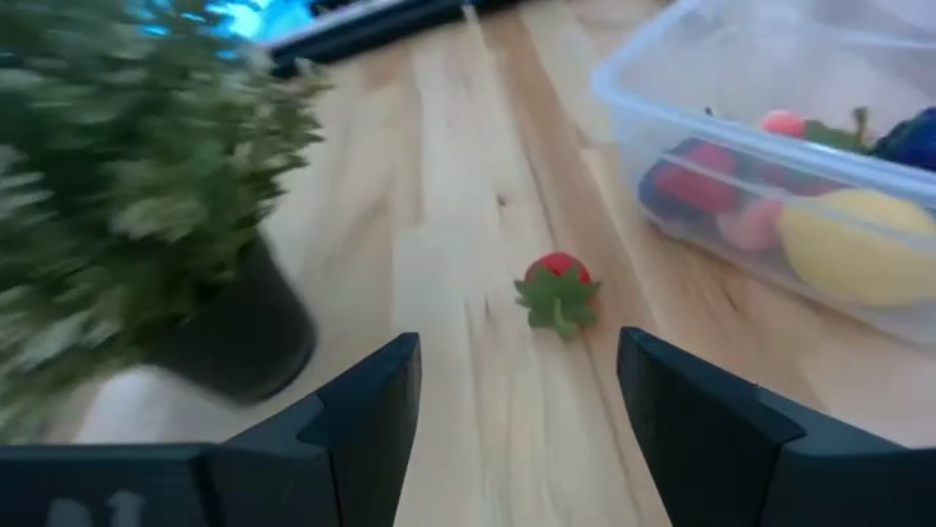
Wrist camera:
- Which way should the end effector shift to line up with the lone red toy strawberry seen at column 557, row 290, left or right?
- Pretty sure it's right.
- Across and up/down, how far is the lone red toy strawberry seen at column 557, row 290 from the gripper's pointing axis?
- Go 0.027 meters to the right and 0.025 meters down.
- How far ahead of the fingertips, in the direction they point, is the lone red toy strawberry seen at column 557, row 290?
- Approx. 0.097 meters.
